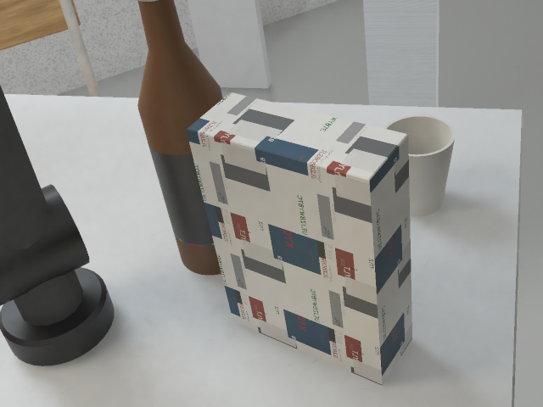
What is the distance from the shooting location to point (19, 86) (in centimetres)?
297.6

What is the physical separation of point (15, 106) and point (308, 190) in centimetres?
70.1

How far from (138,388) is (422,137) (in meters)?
0.384

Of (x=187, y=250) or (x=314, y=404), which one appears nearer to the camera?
(x=314, y=404)

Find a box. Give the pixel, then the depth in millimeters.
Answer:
[310,229], 546 millimeters

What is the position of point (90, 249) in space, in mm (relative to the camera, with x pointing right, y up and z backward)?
(-197, -50, -805)

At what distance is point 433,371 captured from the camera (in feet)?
2.037

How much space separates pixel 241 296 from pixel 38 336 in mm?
187

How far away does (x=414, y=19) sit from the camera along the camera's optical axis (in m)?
2.105

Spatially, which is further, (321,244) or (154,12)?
(154,12)

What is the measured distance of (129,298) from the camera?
73.8cm

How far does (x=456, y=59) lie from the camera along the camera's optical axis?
9.354 ft

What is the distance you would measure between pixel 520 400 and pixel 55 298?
1.291m

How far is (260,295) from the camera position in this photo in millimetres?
640

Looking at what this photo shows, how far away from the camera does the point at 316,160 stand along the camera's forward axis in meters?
0.505

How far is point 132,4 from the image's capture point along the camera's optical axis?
300.1 centimetres

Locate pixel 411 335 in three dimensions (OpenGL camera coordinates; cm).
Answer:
(12.2, -11.5, -64.5)

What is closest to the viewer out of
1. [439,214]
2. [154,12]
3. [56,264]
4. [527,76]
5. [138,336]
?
[154,12]
